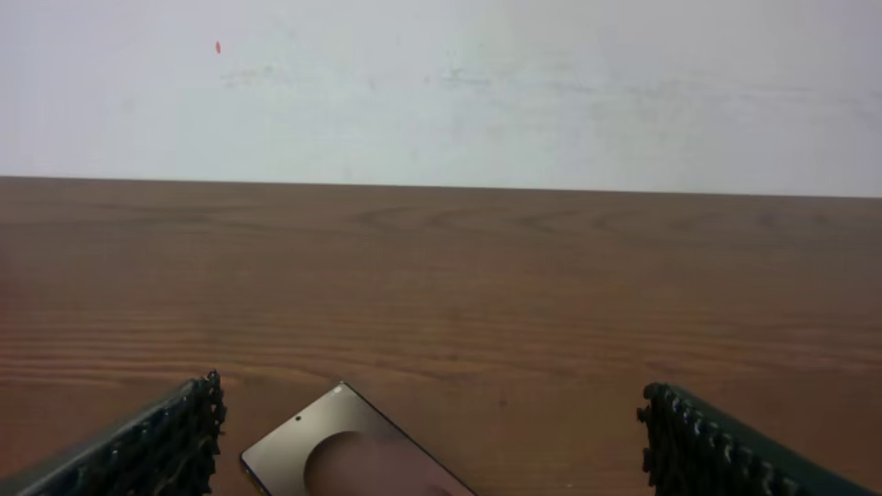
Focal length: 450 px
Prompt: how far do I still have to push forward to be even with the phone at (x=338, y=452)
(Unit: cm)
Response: Around 10.6 centimeters.

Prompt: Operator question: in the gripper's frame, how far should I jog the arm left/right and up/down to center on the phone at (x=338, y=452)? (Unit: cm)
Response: Left: 6.0 centimeters / down: 14.4 centimeters.

